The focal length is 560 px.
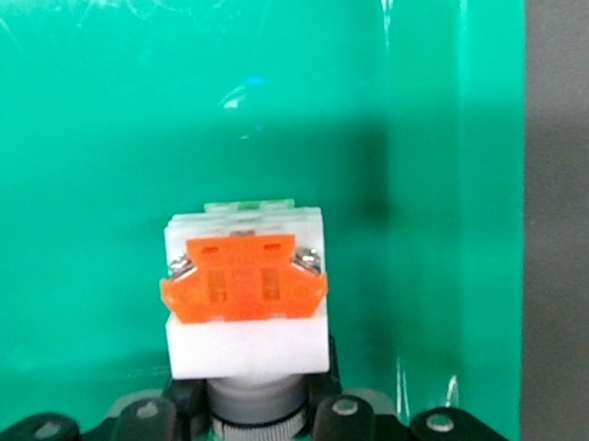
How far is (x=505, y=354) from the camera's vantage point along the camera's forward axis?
12.8 cm

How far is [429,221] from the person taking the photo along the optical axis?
0.434 ft

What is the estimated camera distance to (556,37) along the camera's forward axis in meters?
0.14

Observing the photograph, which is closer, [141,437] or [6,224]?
[141,437]

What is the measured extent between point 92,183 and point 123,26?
4.2cm

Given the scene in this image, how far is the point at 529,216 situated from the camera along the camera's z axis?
0.15m

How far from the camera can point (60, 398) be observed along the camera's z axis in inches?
6.43

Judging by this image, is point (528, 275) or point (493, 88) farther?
point (528, 275)

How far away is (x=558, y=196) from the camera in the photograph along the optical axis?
149 millimetres

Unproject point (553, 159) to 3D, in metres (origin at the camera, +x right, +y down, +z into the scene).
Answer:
(0.069, -0.016, 0.146)

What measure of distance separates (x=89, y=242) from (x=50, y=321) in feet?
0.09

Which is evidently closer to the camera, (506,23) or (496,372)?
(506,23)

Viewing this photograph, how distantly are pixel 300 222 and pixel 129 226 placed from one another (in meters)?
0.05

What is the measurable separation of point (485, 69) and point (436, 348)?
0.07 meters

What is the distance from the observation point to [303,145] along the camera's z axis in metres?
0.14

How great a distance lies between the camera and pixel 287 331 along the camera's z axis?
0.13 metres

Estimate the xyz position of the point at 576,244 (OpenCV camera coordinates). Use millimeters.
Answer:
(78, 6, 153)

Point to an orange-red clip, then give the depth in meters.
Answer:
(247, 305), 0.126 meters
